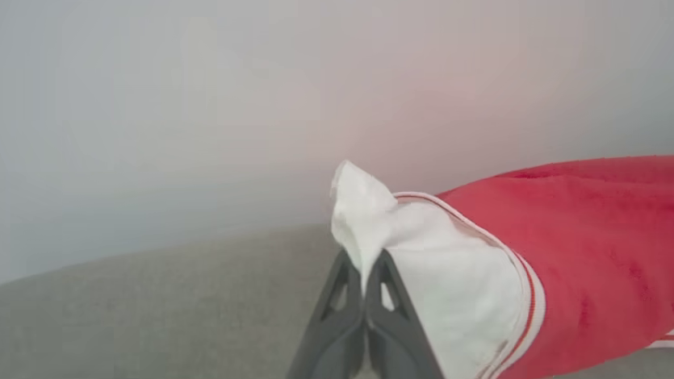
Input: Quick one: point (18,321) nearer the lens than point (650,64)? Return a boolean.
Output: true
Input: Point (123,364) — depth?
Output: about 9.8 inches
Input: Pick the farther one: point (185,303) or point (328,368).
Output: point (185,303)
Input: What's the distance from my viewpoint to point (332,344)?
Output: about 2.7 inches
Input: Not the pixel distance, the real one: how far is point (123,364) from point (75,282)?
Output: about 3.2 inches
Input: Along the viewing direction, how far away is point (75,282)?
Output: about 11.5 inches
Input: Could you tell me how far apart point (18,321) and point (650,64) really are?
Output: about 23.8 inches
